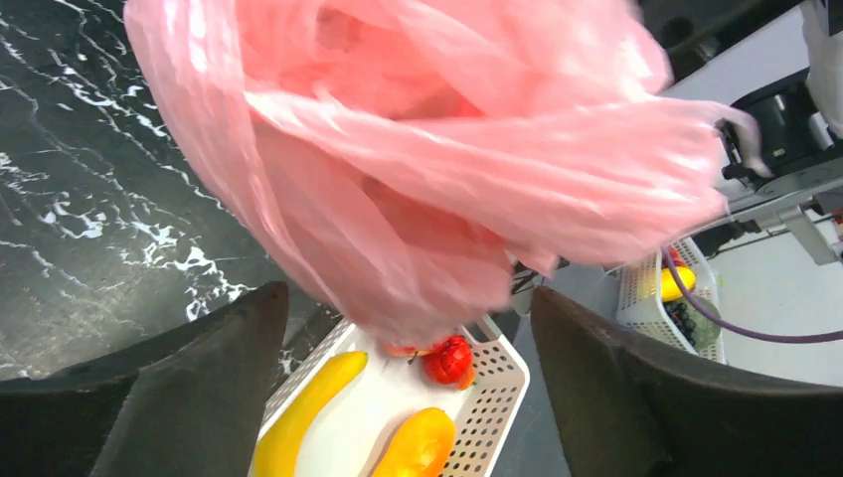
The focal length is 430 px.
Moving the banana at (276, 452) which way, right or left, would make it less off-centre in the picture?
Right.

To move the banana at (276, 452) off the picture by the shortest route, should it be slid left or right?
Left.

